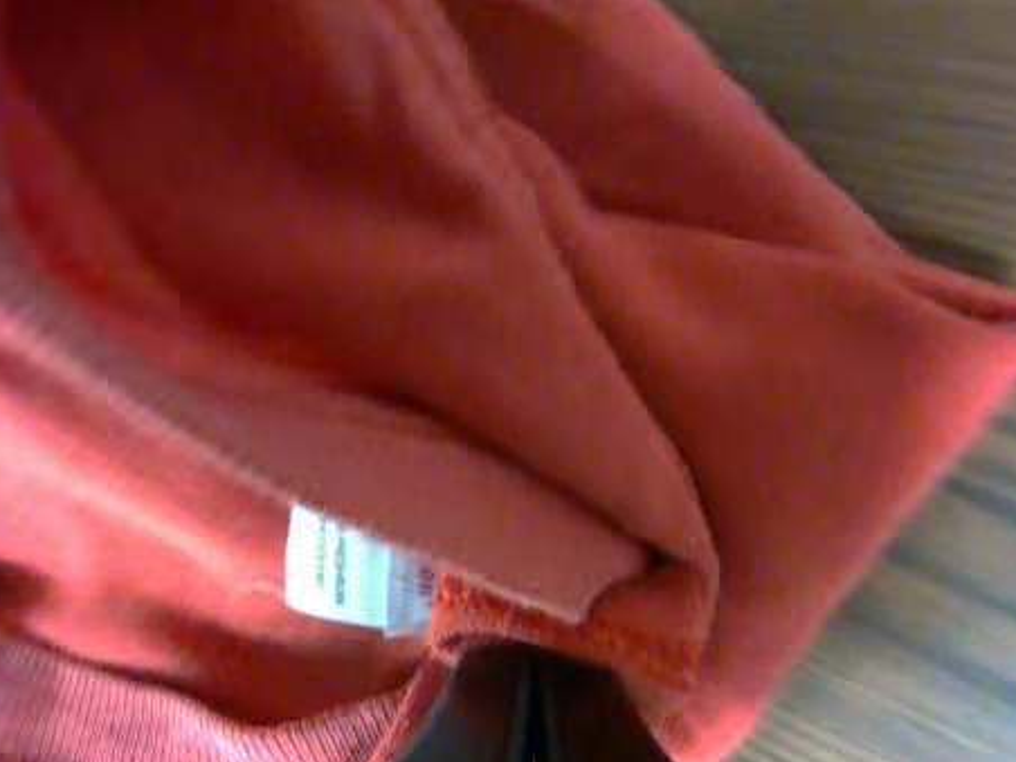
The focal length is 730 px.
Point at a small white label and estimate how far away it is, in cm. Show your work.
Pixel: (342, 569)
Opposite edges: (344, 623), (369, 536)
Apparent span = √((369 - 344)² + (623 - 536)²) = 91 px
Real span ≈ 1.3 cm
Depth = focal length × real span / apparent span = 730 × 1.3 / 91 = 10.4 cm
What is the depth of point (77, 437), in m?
0.119
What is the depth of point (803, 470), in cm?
9.2
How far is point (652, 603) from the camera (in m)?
0.090
